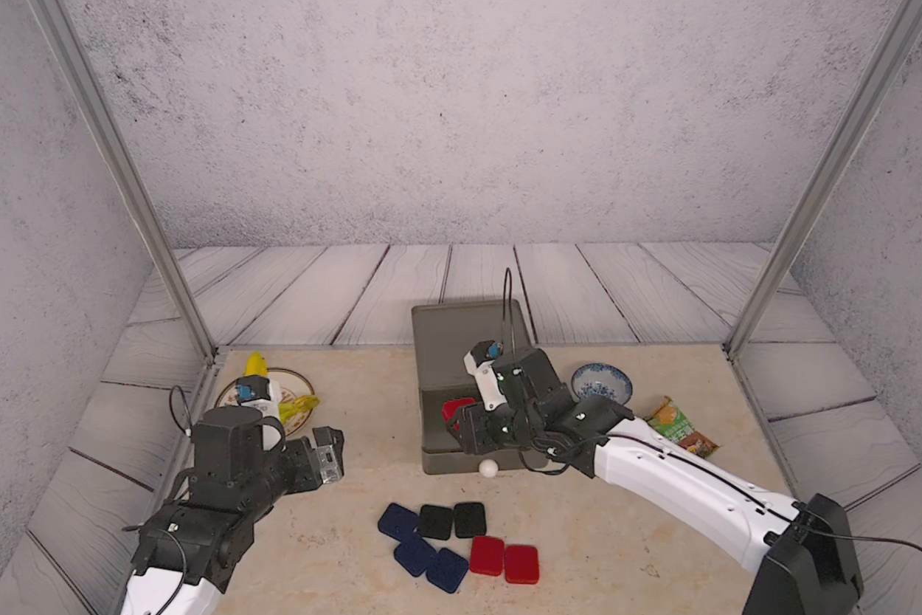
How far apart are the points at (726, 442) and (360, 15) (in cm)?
96.2
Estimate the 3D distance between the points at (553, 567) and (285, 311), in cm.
75.4
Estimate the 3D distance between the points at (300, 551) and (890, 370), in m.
0.970
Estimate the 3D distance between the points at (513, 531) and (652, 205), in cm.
64.0
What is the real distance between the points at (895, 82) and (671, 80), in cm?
32.0
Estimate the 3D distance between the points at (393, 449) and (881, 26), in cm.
101.0
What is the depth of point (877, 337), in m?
0.876
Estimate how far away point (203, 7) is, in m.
0.781
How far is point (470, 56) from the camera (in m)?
0.837
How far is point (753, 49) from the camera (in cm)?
82.7
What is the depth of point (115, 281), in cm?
93.9
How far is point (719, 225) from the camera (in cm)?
104.9
